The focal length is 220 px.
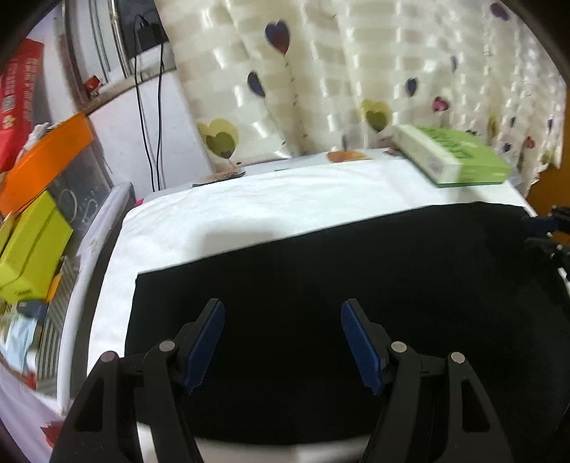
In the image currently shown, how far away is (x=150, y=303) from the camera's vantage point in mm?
179

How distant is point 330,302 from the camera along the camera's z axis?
169 millimetres

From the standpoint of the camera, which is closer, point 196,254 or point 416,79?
point 196,254

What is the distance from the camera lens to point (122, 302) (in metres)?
0.184

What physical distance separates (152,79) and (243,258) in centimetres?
38.1

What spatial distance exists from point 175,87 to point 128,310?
372 mm

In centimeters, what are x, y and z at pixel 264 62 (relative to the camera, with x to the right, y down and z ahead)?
(-2.5, -27.1, 23.9)

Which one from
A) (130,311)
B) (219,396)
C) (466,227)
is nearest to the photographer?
(219,396)

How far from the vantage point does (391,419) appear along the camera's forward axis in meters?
0.041

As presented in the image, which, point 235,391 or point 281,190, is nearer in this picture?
point 235,391

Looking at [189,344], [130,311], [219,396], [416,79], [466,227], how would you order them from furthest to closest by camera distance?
1. [416,79]
2. [466,227]
3. [130,311]
4. [219,396]
5. [189,344]

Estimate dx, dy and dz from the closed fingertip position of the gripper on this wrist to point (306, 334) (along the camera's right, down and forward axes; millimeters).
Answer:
(19, 32, 24)

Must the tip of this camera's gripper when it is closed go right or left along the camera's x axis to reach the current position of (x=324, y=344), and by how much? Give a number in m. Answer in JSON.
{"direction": "right", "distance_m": 0.032}

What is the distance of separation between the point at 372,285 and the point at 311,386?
0.095m

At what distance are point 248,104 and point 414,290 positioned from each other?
0.973ft

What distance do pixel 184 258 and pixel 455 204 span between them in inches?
13.54

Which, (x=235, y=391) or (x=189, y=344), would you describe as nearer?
(x=189, y=344)

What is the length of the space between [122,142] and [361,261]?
0.491 metres

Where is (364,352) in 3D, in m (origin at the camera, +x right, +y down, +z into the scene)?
(0.035, 0.045, 0.079)

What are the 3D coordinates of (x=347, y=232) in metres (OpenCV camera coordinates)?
(0.066, -0.014, 0.212)

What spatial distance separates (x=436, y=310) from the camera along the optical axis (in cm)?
14.8

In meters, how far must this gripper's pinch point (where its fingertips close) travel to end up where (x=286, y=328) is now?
0.041

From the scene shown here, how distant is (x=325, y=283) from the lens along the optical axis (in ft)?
0.592

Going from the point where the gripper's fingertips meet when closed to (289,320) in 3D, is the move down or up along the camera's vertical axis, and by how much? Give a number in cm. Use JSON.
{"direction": "down", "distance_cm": 2.2}

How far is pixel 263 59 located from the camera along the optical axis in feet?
0.770

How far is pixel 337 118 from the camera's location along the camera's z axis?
315 mm

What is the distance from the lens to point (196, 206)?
269 mm
